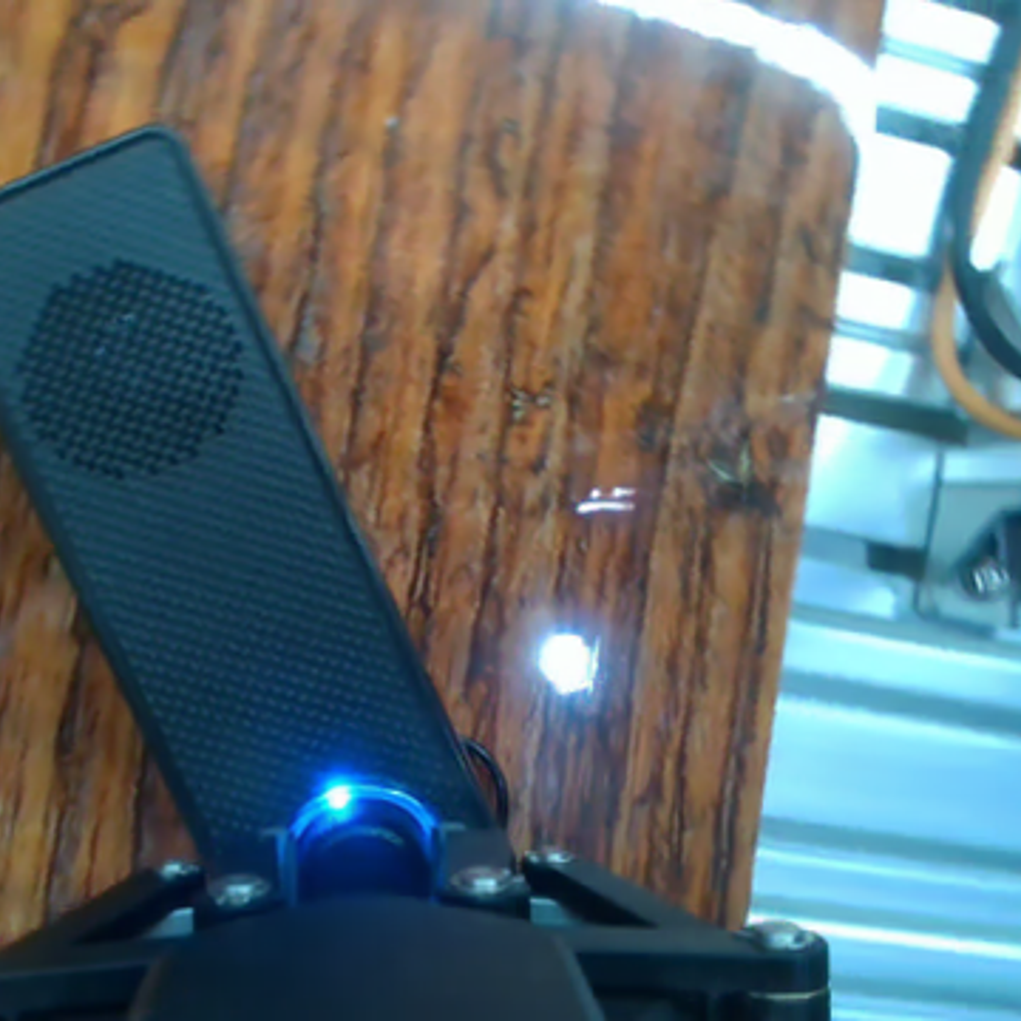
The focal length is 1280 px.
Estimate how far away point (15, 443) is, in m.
0.254
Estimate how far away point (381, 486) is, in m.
0.328
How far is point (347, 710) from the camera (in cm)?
25.7
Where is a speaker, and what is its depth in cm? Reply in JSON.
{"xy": [109, 330], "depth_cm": 25.5}
